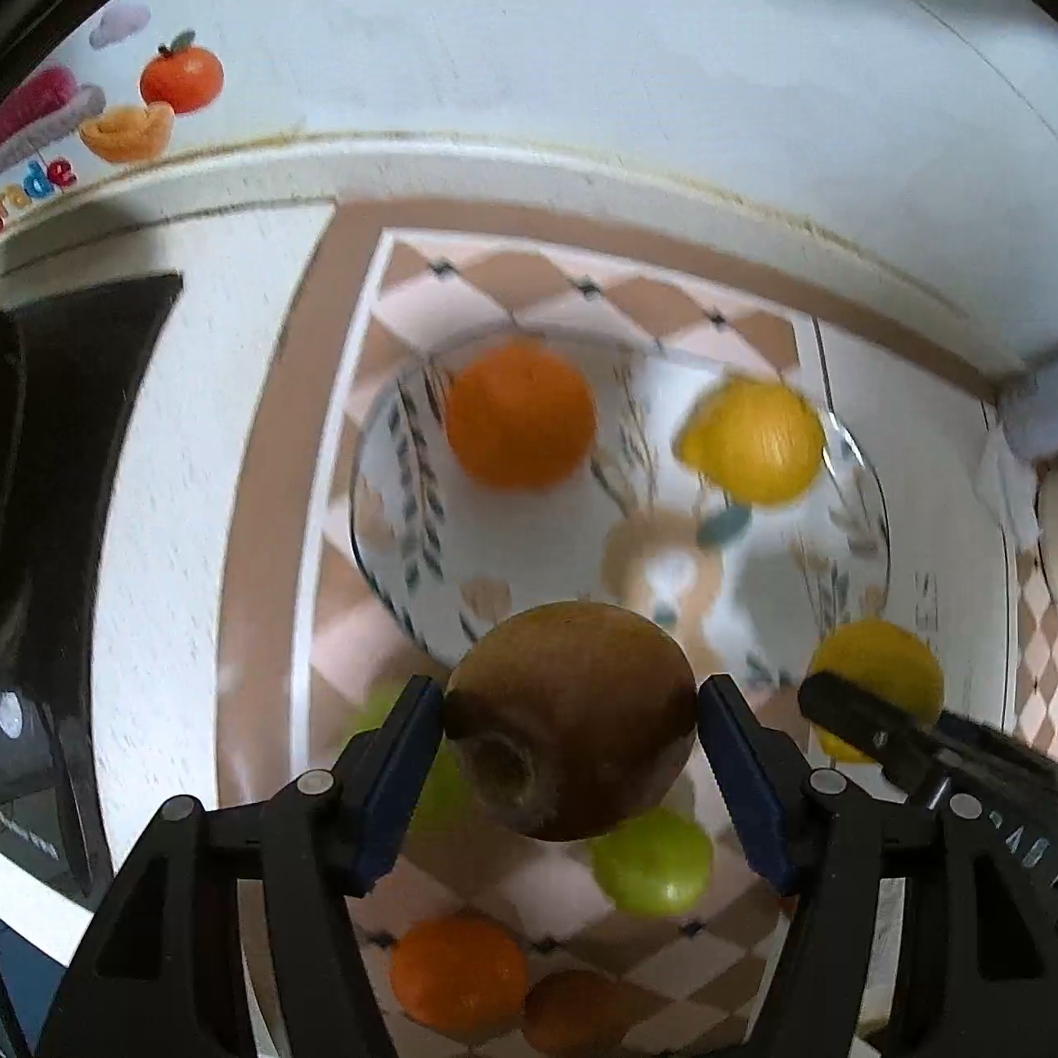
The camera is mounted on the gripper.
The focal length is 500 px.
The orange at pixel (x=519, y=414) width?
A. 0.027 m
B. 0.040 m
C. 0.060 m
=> C.
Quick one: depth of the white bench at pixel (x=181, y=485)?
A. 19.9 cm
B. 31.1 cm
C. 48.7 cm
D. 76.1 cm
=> A.
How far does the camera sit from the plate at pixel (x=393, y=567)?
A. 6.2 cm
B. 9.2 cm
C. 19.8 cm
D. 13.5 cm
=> C.
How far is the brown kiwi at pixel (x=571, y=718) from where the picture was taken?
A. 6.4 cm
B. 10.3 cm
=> B.
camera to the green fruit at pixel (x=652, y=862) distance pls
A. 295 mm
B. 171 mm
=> B.
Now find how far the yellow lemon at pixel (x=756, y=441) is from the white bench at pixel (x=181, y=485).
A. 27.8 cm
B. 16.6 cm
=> A.
